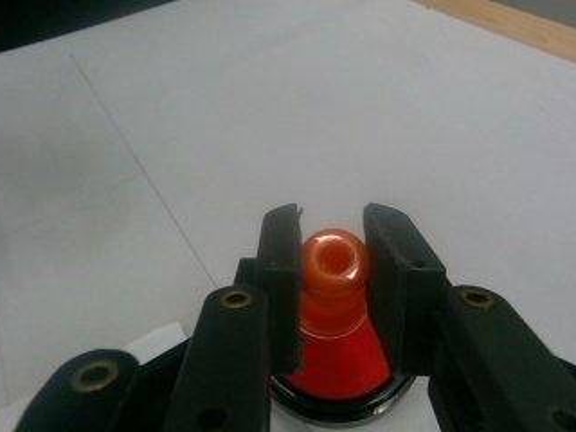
**what depth is the spot at 402,371 at
[centimetres] Digits only.**
7.7

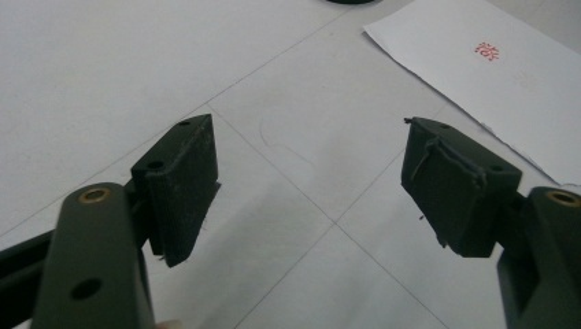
**what depth is the spot at 221,196 at
[centimetres] Digits only.**
13.4

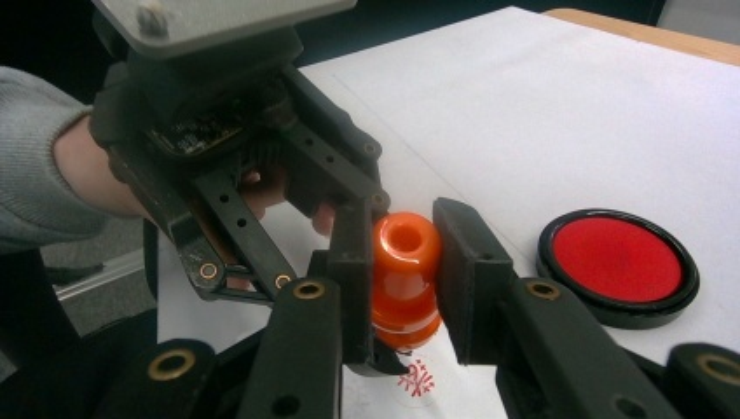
**what depth is the spot at 110,114 at
[centimetres] Digits only.**
11.6

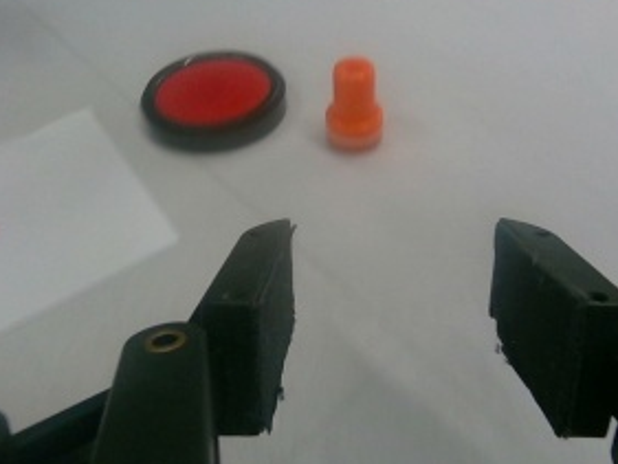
**what depth is the spot at 480,27 at
[centimetres] Digits only.**
28.7

